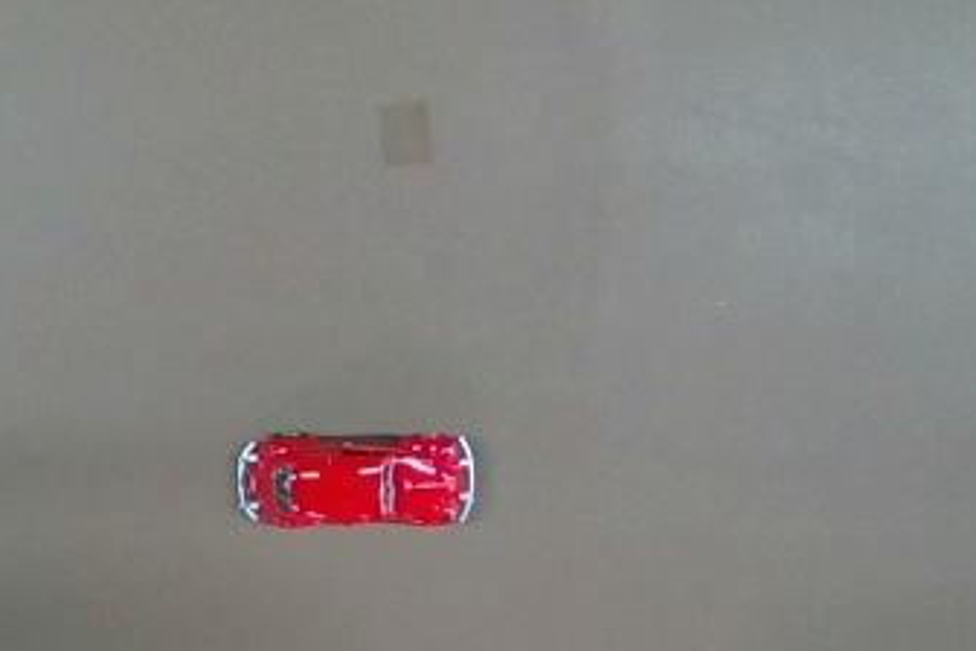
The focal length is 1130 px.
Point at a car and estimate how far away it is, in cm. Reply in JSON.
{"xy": [297, 478], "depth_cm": 55.0}
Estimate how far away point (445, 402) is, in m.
0.570
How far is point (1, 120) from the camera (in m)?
0.554
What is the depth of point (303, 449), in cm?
56.1
